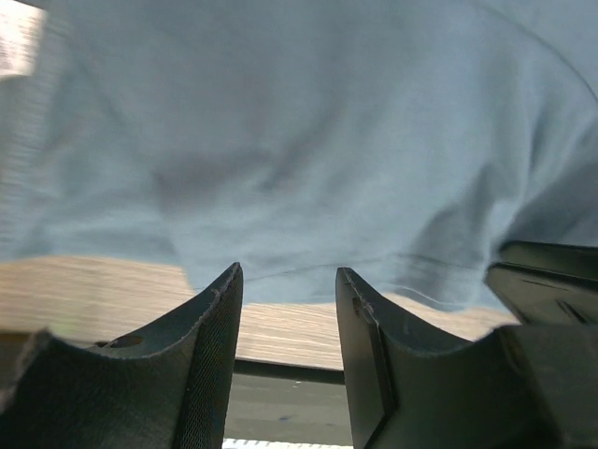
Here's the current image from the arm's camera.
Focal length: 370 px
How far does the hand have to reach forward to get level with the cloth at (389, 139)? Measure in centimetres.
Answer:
Approx. 5.7 centimetres.
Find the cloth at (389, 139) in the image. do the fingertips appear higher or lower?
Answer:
The fingertips are lower in the image.
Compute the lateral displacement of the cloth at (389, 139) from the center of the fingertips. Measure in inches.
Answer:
It comes to 1.8 inches to the right.
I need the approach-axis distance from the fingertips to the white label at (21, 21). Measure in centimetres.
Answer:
The white label at (21, 21): 5.7 centimetres.
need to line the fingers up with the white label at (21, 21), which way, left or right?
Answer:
The answer is left.
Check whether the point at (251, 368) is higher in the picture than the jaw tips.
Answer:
No.
